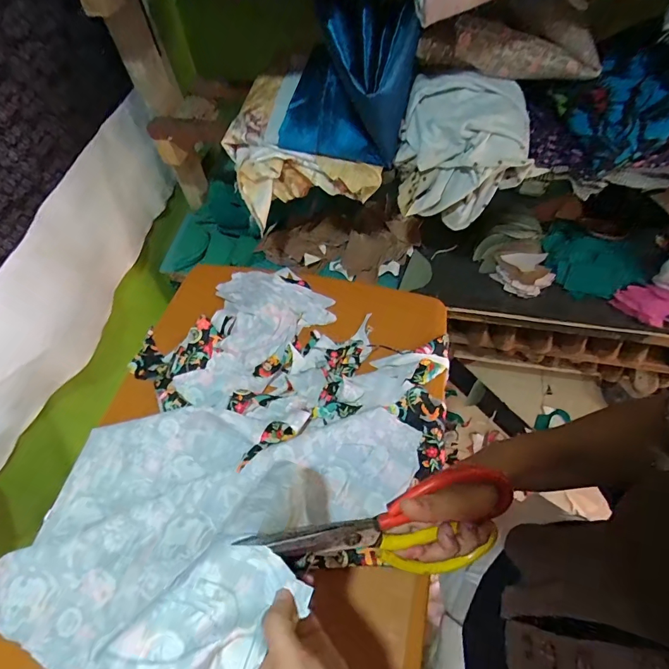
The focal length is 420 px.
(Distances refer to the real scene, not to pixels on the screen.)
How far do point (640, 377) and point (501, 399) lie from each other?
0.367 metres

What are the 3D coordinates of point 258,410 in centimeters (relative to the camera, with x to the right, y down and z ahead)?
(-10.8, 10.7, 59.2)

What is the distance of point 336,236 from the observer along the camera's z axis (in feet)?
2.946

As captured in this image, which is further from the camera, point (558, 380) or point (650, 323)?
point (558, 380)

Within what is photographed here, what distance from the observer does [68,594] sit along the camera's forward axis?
49.6 cm

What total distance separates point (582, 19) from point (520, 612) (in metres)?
0.683

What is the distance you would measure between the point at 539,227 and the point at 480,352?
1.357ft

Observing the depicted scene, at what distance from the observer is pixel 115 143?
79.8cm

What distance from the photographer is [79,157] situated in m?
0.722

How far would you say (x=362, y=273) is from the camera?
0.860 m

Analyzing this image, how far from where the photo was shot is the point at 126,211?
2.817ft

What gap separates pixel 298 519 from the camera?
38.7cm

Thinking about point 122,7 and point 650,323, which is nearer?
point 122,7

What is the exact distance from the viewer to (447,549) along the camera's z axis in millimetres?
328

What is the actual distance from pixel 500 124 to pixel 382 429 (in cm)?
44.5

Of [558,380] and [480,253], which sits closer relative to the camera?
[480,253]

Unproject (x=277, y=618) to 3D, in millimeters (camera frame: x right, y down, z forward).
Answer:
(-37, 185, 273)

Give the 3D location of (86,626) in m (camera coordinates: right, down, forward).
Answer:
(-0.286, 0.338, 0.484)

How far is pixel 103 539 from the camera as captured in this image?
1.687 ft

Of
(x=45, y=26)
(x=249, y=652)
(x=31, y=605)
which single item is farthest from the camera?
(x=45, y=26)

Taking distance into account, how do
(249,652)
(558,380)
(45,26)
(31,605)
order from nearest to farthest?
(249,652), (31,605), (45,26), (558,380)

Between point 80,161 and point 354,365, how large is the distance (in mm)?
590

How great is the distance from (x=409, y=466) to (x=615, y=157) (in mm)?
487
